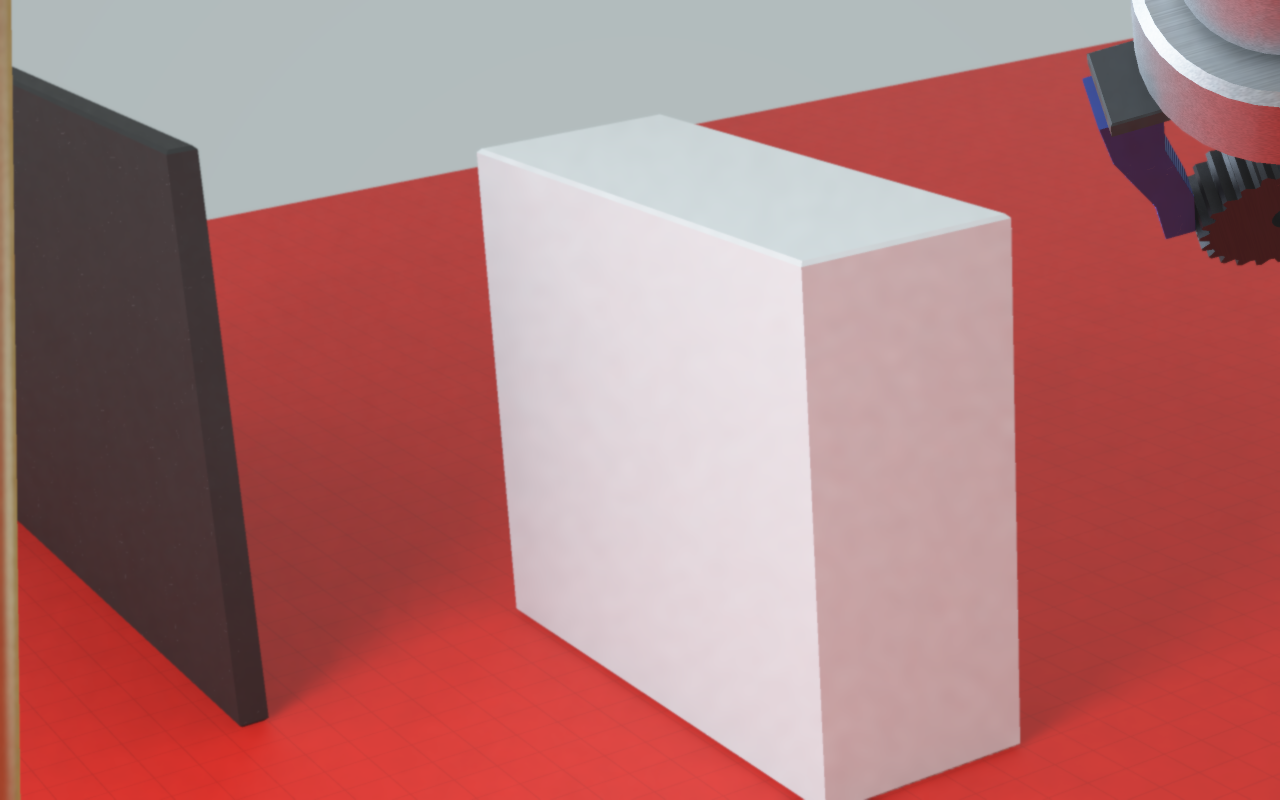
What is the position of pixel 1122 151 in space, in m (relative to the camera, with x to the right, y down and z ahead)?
(0.120, -0.062, 0.618)

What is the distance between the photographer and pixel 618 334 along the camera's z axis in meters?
2.495

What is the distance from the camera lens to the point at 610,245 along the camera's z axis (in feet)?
8.098

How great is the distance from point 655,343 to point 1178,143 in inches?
102.67

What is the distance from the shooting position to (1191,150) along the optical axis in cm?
473.1

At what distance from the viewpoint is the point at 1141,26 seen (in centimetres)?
57.3

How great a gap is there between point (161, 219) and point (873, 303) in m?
0.731

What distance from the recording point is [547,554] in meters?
2.753

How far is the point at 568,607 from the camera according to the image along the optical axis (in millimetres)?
2736

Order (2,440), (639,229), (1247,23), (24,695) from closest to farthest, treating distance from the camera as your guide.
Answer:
(2,440) → (1247,23) → (639,229) → (24,695)

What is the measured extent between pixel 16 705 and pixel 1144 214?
416.4cm

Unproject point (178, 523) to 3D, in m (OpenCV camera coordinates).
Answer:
(-0.490, 0.131, 2.637)

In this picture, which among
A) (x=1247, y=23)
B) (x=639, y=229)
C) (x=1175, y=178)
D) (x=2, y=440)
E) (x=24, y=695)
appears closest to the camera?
(x=2, y=440)

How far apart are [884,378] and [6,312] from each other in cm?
200.8

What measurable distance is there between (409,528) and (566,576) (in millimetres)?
456

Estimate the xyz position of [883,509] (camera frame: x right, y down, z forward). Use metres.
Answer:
(0.225, 0.101, 2.292)

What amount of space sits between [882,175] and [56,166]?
2261mm

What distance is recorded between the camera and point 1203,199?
0.662m

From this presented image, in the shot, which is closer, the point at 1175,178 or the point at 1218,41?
the point at 1218,41

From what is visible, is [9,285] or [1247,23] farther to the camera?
[1247,23]

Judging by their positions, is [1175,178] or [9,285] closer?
[9,285]

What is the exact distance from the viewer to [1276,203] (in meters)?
0.656

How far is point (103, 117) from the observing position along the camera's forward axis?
8.470ft
